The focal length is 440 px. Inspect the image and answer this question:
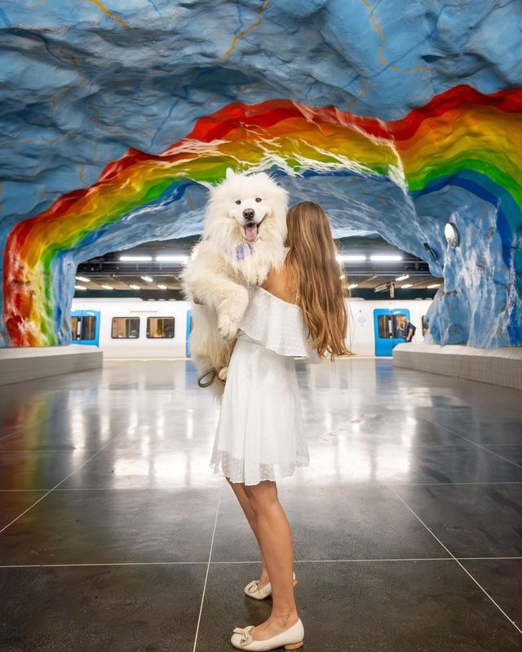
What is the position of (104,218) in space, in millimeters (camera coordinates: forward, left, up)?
(9078, 3243, 2227)

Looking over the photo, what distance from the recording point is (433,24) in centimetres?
420

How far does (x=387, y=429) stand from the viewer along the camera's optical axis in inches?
157

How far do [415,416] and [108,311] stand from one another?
49.6ft

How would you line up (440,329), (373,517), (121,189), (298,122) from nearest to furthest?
1. (373,517)
2. (298,122)
3. (121,189)
4. (440,329)

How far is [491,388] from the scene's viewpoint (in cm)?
697

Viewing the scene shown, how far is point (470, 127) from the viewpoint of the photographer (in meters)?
5.77

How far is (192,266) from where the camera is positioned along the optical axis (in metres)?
1.51

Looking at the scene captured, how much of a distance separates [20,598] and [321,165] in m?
7.55

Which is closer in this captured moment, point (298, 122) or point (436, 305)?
point (298, 122)

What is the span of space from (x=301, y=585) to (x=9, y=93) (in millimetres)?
5699

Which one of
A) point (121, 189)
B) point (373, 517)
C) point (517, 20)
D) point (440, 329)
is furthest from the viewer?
point (440, 329)

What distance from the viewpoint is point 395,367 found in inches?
480

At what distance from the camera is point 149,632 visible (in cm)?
133

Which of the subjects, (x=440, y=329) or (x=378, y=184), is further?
(x=440, y=329)

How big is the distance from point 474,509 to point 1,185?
7578 mm

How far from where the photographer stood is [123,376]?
981 centimetres

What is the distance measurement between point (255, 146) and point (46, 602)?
7.07 metres

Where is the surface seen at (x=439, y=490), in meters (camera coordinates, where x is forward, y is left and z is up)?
(2.47, -1.01, -0.93)

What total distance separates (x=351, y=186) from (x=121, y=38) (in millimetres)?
4994

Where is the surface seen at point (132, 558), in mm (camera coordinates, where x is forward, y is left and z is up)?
(1764, 518, -939)

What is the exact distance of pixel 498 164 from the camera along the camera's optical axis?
20.4 feet

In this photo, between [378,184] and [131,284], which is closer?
[378,184]
